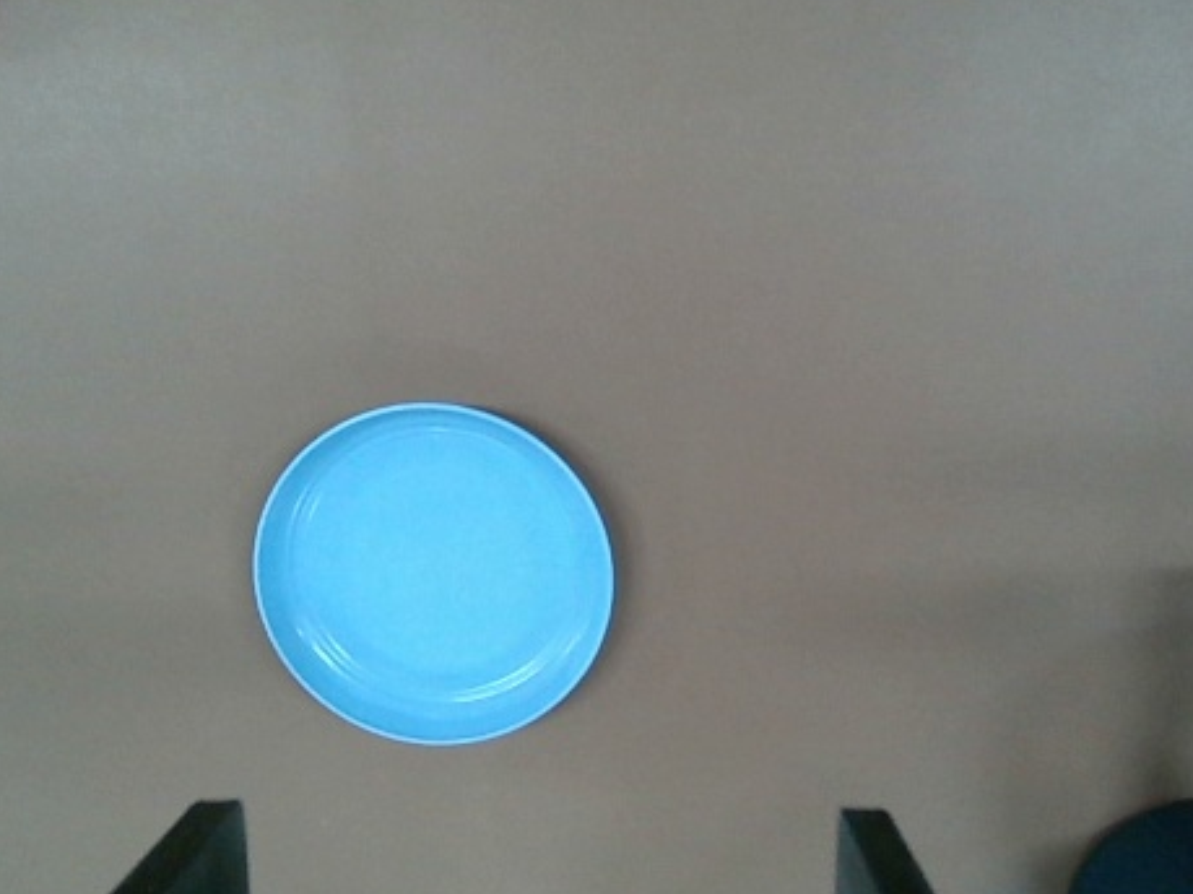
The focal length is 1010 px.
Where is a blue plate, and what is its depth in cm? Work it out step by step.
Location: (435, 547)
Opposite edges: (256, 574), (612, 574)
Size in pixels = 612 - 256 = 356 px
Actual size: about 20.1 cm
Depth = focal length * actual size / size in pixels = 1010 * 20.1 / 356 = 57.0 cm
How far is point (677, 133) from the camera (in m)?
0.52
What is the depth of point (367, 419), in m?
0.54
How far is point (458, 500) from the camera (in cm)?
56.2
